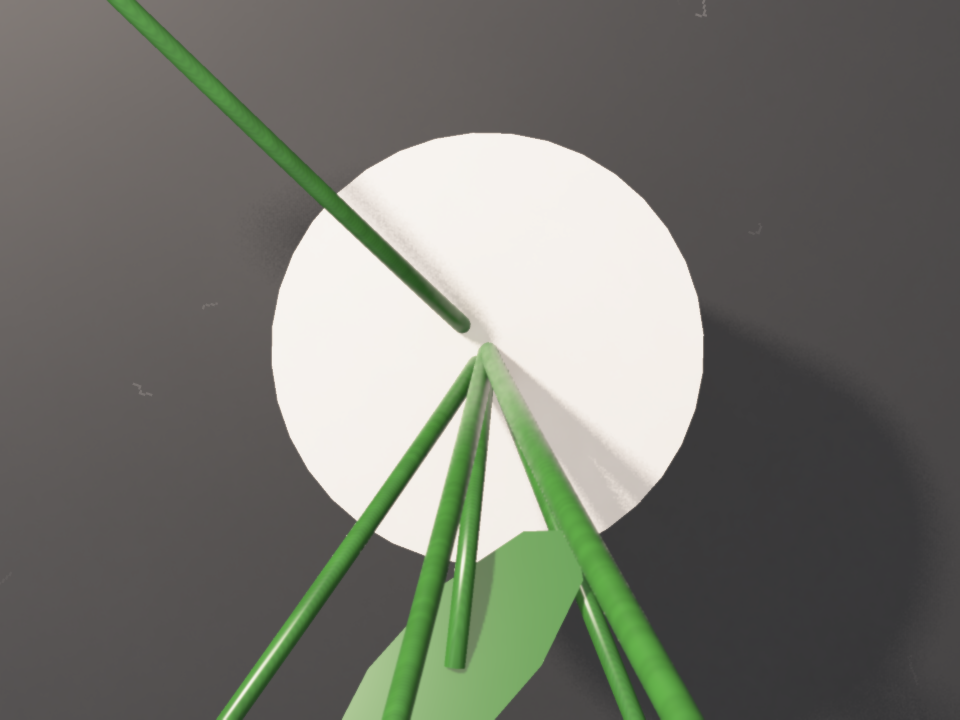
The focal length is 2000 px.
the spot at pixel (x=555, y=102) camera depth	514 mm
the spot at pixel (x=326, y=285) or the spot at pixel (x=513, y=707) in front	the spot at pixel (x=326, y=285)
the spot at pixel (x=561, y=224) camera distance	430 mm
camera range to the spot at pixel (x=408, y=524)	432 mm
